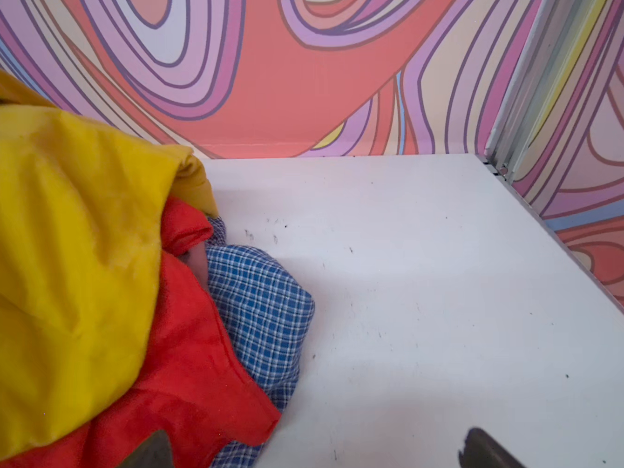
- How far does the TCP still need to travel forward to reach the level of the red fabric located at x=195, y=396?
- 49 mm
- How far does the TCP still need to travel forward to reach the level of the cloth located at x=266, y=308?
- 86 mm
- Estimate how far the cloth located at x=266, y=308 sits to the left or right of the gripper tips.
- left 24 mm
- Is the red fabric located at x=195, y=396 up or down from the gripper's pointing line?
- down
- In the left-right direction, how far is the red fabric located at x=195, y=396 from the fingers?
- left 56 mm
